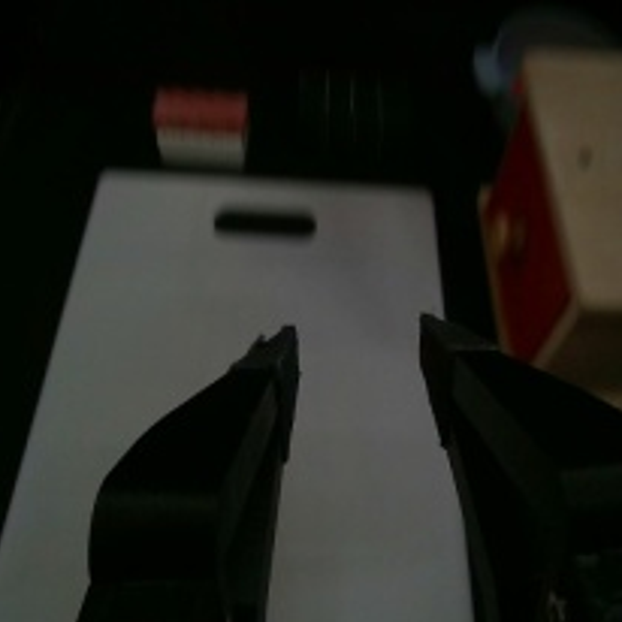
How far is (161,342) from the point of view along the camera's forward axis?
0.337 metres

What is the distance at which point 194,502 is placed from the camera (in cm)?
7.3

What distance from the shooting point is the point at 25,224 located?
375 mm

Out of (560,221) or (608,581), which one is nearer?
(608,581)

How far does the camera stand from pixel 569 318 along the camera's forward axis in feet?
0.848

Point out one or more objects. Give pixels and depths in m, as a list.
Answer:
- white board [164, 354]: 0.334 m

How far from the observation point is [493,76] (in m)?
0.394

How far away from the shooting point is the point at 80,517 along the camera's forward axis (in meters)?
0.291

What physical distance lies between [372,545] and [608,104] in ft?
0.882

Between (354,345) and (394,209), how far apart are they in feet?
0.339

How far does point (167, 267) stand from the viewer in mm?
362

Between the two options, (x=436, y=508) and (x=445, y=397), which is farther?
(x=436, y=508)

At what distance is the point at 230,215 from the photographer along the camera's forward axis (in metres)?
0.383

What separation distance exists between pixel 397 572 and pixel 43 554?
0.675 feet

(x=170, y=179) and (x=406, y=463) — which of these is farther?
(x=170, y=179)

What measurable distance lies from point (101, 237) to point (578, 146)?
13.60 inches

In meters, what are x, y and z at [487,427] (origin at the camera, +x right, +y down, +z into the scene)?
(0.037, 0.018, 0.097)

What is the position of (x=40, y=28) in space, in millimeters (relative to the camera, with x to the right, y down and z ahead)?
(-266, -209, 468)
